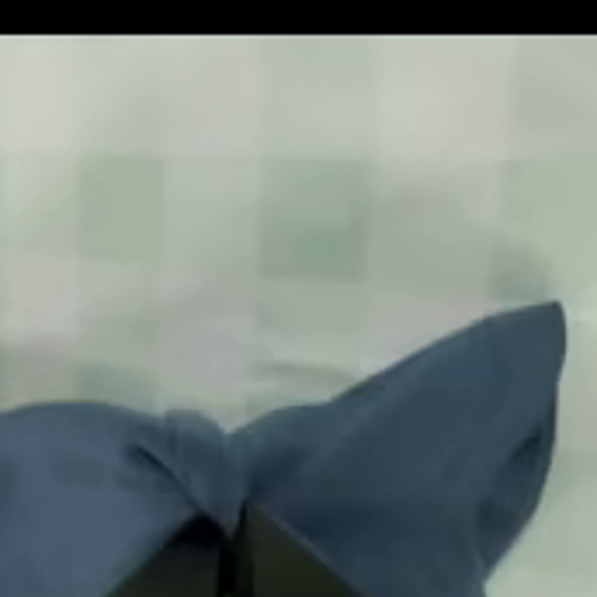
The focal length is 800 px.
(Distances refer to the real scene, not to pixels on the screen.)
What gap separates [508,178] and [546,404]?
0.07 metres

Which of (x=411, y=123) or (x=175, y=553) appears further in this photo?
(x=411, y=123)

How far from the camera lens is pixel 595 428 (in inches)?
9.56

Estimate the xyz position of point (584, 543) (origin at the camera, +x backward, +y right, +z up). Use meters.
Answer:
(-0.246, 0.087, -0.075)

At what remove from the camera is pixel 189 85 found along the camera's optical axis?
0.29m

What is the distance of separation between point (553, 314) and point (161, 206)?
144 mm

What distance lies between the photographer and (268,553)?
0.510ft

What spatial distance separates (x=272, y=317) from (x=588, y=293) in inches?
4.04

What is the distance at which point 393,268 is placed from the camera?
26.5cm

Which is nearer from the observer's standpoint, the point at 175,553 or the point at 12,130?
the point at 175,553

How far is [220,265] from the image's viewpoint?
0.29 meters

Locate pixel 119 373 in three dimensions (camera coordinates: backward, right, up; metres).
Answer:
(-0.315, -0.072, -0.030)

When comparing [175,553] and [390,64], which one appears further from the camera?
[390,64]

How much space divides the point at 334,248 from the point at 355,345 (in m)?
0.03

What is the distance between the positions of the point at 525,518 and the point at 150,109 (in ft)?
0.64

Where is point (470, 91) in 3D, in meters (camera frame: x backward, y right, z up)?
(-0.254, 0.051, 0.062)

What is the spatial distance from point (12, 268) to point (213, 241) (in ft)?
0.33

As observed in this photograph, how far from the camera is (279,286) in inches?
11.10

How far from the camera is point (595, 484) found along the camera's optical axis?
244 millimetres

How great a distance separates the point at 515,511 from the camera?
0.25 meters

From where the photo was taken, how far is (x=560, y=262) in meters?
0.24
